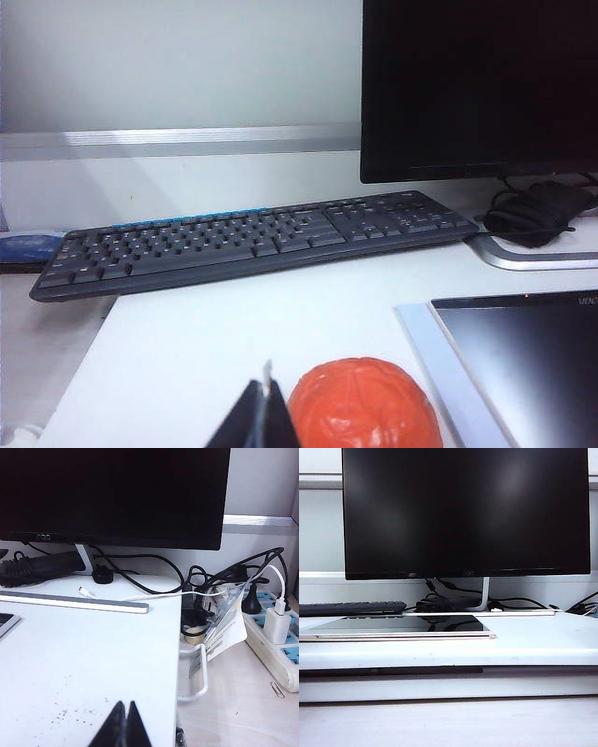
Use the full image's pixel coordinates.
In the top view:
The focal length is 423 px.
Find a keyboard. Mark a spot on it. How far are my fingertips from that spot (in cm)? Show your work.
Where the fingertips would meet: pixel (265, 395), depth: about 9.5 cm
Keyboard: pixel (253, 238), depth: about 44.0 cm
Ahead = object depth - fingertip depth = 44.0 - 9.5 = 34.5 cm
Right of the fingertips: about -4.6 cm
Down from the fingertips: about -2.4 cm
Straight-line distance = sqrt(ahead^2 + right^2 + down^2) = sqrt(34.5^2 + (-4.6)^2 + (-2.4)^2) = 34.9 cm
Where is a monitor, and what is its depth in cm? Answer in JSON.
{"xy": [478, 89], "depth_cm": 39.1}
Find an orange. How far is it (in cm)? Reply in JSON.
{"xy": [366, 406], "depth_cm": 18.4}
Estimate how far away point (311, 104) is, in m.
0.60
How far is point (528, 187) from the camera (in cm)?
55.5
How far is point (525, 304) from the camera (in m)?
0.36
